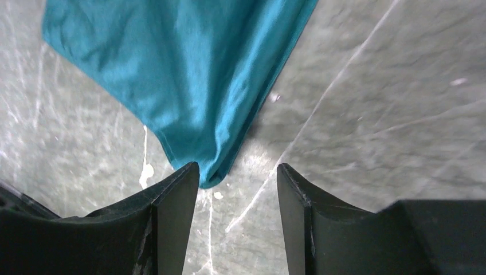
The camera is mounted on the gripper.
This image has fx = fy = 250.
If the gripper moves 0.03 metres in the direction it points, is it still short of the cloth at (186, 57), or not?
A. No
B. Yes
B
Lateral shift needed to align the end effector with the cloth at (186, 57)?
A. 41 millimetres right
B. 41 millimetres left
B
